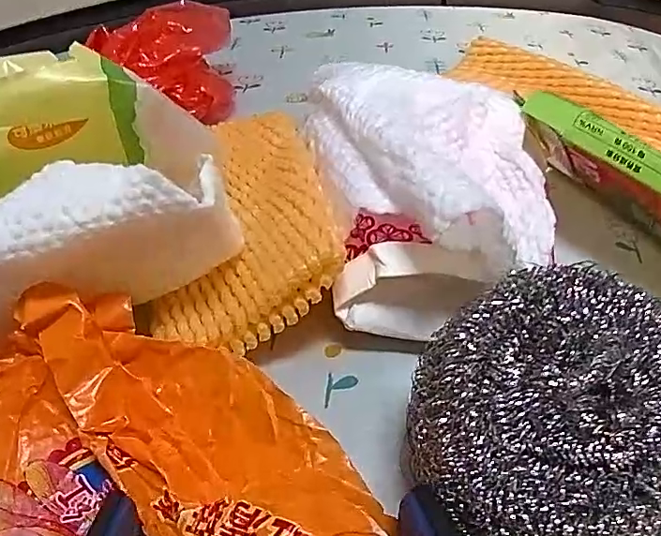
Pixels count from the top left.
Question: farther from camera: the paper towel at pixel (40,265) than the steel wool scrubber at pixel (570,415)? (yes/no)
Answer: Yes.

Question: Estimate the real-world distance between the white knitted cloth at pixel (434,153) and the crumpled orange plastic bag at pixel (228,528).
Answer: ~10.4 cm.

Question: So how far away from us is the paper scrap at pixel (387,284) in this picture?
Answer: ~15.5 cm.

Question: Farther one, pixel (305,340) or the white knitted cloth at pixel (434,153)?
Answer: Pixel (305,340).

Question: How far off is the crumpled orange plastic bag at pixel (228,528) from whoever took this picture?
Answer: ~10.6 cm.

Question: Along the viewing direction, how far away is pixel (20,27)?
Answer: ~41.0 cm.

